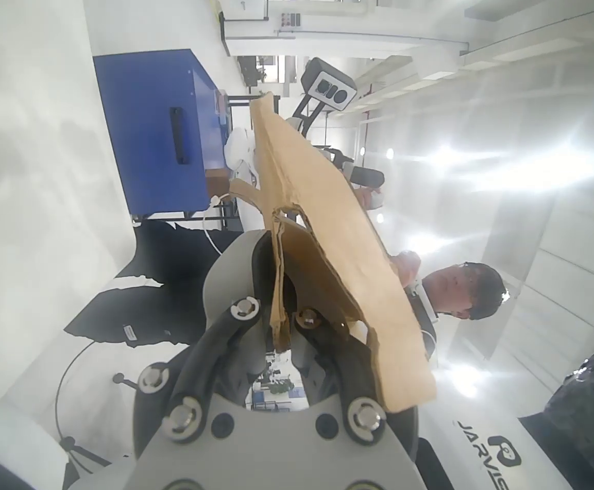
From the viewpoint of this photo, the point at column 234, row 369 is 0.078 m away.
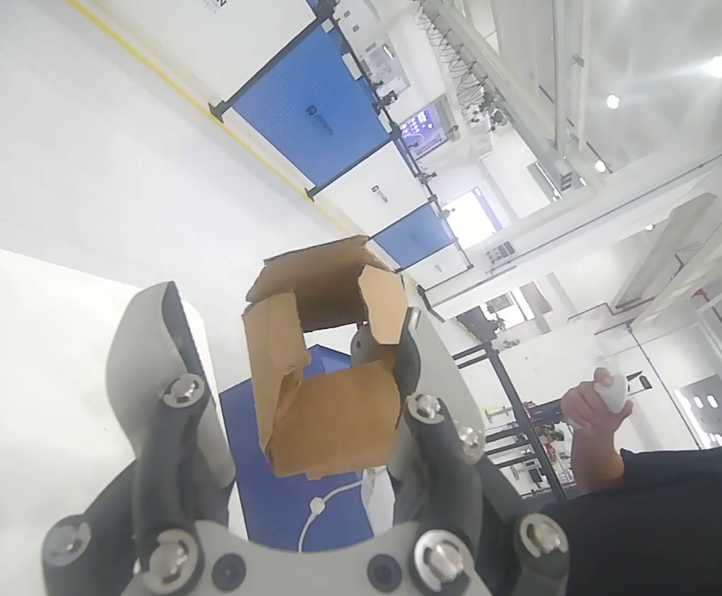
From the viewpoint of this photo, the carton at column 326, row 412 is 0.169 m away.
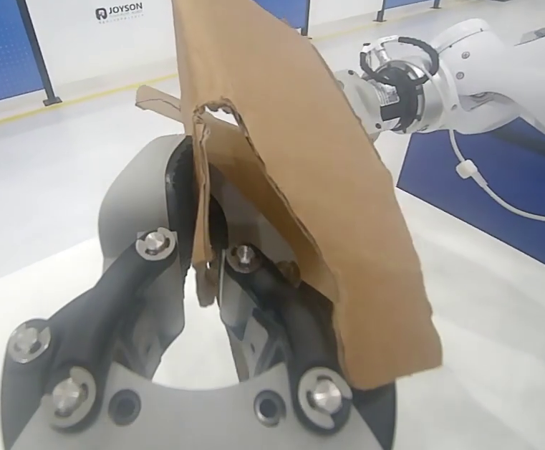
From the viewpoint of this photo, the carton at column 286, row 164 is 0.083 m away.
